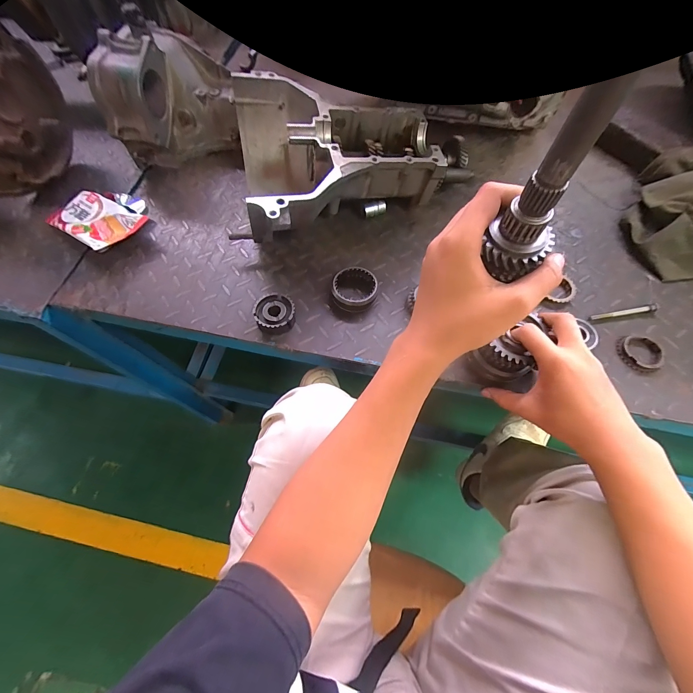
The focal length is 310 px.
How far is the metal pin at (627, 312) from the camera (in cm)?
43.9
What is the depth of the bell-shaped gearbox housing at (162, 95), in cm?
54.3
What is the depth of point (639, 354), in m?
0.409
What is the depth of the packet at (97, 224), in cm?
50.4
